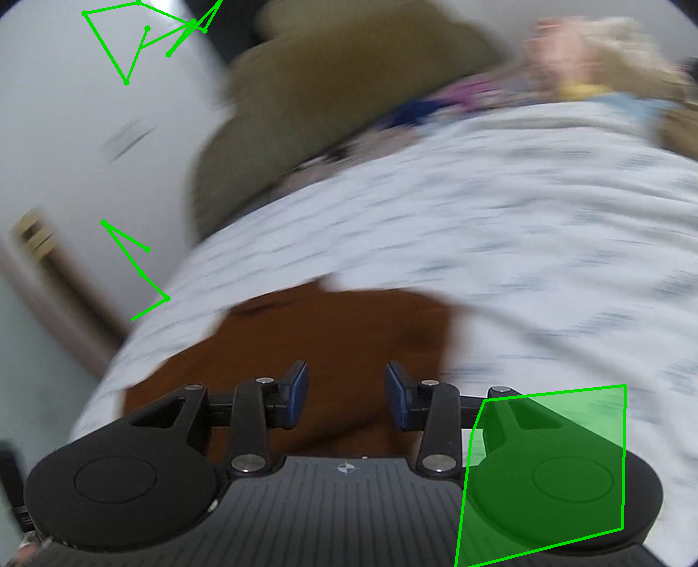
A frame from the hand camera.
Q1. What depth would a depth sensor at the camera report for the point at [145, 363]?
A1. 17.4 inches

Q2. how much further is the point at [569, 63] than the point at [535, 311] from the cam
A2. 12.3 inches

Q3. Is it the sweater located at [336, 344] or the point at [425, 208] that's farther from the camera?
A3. The point at [425, 208]

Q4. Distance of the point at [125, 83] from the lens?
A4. 32.8 inches

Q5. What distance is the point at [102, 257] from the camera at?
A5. 39.9 inches

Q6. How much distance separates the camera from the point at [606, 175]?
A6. 10.3 inches

